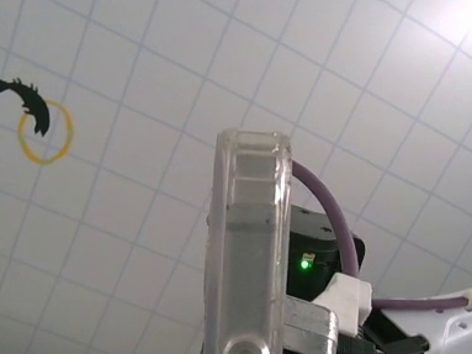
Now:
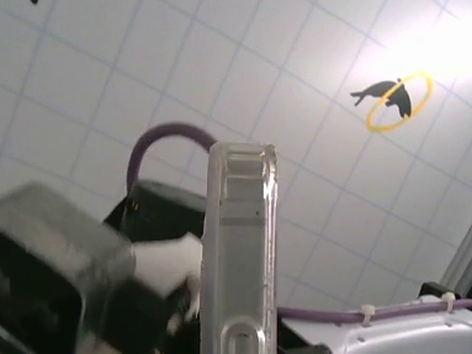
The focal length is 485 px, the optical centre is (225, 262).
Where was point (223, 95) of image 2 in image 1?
[340, 44]
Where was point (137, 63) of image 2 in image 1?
[255, 11]
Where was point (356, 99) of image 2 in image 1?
out of view
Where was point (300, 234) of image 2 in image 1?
[410, 192]
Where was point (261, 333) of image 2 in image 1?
moved
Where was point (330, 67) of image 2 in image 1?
[458, 11]
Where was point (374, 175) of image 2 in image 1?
out of view
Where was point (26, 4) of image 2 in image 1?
out of view
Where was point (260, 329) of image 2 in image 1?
moved
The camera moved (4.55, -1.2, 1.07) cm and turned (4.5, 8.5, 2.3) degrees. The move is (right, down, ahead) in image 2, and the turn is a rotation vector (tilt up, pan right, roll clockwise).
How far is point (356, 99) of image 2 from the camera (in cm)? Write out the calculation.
In image 1: out of view, so can't triangulate
Estimated depth ≈ 67.3 cm
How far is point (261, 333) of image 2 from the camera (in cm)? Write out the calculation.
In image 1: it moved, so can't triangulate
Estimated depth ≈ 7.3 cm
